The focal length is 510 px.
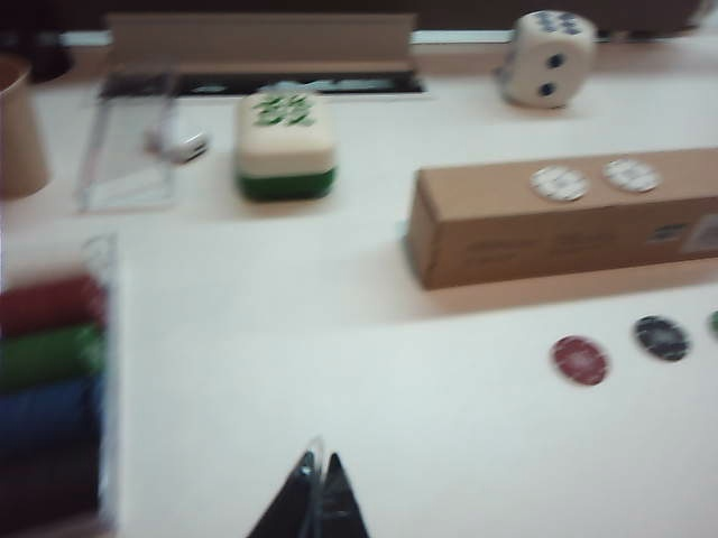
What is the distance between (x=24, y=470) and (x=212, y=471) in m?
0.09

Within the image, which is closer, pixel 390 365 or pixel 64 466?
pixel 64 466

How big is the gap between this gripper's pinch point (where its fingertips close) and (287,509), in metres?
0.01

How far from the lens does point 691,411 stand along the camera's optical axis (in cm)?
33.2

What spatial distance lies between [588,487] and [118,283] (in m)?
0.34

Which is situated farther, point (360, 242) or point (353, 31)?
point (353, 31)

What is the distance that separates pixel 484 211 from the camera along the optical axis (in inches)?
14.04

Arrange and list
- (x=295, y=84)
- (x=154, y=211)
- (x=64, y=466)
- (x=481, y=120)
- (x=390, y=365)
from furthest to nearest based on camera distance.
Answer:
(x=295, y=84) > (x=481, y=120) > (x=154, y=211) > (x=390, y=365) > (x=64, y=466)

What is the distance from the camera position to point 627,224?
38.5 centimetres

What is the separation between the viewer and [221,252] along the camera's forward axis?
1.340 feet

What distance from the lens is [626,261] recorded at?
0.41m

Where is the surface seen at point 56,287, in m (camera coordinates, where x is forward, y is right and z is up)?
(0.320, -0.195, -0.011)

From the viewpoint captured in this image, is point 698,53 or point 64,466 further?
point 698,53

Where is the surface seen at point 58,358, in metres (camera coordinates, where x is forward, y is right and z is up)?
(0.290, -0.176, -0.050)

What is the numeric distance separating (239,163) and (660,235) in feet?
1.13

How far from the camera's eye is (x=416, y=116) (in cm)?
57.2

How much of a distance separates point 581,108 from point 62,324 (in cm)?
57.2

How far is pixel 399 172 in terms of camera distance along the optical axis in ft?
1.63

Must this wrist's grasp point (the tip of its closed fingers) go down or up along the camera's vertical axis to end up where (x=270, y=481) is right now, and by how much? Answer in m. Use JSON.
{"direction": "down", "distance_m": 0.081}

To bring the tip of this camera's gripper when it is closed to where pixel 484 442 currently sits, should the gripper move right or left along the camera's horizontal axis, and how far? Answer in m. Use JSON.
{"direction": "right", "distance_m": 0.079}

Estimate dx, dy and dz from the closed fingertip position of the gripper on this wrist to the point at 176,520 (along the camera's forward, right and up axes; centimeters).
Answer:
(17.7, -9.2, -9.5)

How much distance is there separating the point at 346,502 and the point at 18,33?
664 mm

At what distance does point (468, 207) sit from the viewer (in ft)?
1.17

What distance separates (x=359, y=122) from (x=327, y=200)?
0.14 metres

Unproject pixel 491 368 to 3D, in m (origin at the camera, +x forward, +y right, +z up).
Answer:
(0.347, 0.084, -0.067)

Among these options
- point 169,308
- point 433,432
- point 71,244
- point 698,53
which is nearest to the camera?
point 433,432

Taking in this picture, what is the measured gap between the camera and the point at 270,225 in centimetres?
43.4
